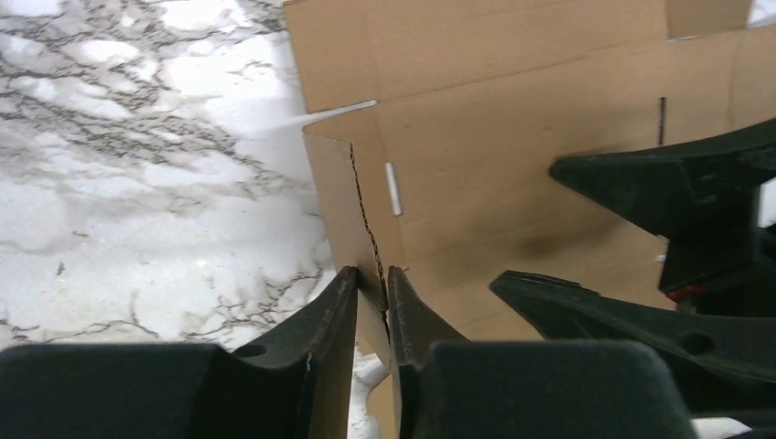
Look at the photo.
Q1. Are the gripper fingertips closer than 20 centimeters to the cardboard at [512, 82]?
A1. yes

